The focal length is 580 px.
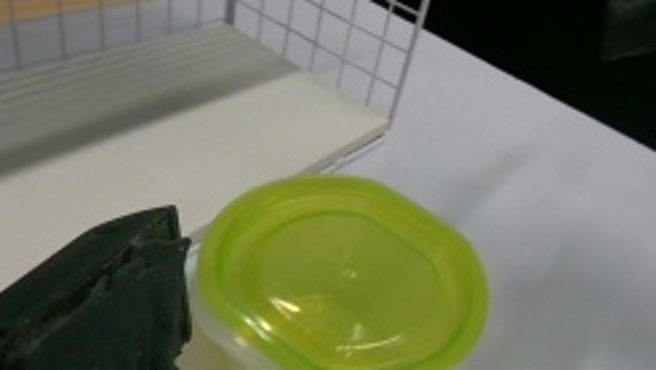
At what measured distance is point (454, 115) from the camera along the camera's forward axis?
0.448m

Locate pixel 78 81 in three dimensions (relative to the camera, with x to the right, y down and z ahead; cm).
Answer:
(-13.9, -5.8, 35.1)

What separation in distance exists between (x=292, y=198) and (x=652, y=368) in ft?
0.691

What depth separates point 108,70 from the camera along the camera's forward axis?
14.42 inches

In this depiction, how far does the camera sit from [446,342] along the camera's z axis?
193mm

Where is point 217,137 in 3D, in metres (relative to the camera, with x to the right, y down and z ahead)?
(-0.060, -0.026, 0.337)

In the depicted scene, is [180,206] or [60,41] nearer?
[180,206]

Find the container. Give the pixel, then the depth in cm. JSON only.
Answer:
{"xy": [340, 286], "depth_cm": 21.1}

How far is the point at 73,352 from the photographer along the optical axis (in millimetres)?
64

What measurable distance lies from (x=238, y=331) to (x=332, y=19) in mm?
398

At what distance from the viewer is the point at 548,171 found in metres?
0.410

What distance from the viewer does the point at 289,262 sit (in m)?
0.216

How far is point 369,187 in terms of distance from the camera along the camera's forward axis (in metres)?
0.251

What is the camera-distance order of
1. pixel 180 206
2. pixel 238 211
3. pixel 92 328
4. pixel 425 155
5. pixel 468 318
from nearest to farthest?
pixel 92 328 < pixel 468 318 < pixel 238 211 < pixel 180 206 < pixel 425 155

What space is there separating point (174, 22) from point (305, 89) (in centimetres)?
11.9

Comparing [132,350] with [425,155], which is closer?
[132,350]

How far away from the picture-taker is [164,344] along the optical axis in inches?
3.12

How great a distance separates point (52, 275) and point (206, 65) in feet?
1.127
